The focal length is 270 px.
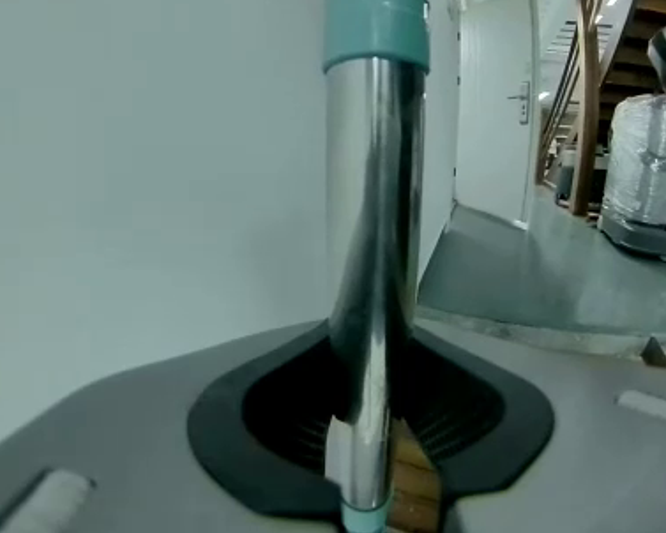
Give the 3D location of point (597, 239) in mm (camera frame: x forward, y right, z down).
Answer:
(1545, 2084, -86)

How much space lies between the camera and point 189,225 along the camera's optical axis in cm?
19.4

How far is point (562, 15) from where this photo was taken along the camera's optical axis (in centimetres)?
162.5

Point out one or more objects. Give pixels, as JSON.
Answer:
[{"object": "mop", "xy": [371, 156]}]

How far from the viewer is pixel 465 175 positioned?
2234 millimetres

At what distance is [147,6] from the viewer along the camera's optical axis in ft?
0.333

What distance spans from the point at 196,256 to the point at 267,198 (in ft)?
0.298

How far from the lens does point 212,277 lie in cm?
22.6

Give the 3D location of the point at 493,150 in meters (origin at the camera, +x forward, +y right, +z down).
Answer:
(1.827, 1.345, -0.915)

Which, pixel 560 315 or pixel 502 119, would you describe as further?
pixel 502 119

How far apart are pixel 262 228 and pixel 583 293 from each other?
151.8 centimetres

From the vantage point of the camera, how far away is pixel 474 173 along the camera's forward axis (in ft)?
6.968

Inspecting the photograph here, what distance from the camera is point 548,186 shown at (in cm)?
330.3

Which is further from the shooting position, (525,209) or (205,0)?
(525,209)

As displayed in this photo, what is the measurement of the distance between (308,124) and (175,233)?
189mm

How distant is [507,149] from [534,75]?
0.612 m

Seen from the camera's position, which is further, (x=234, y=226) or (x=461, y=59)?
(x=461, y=59)

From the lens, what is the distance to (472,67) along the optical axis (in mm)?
1750
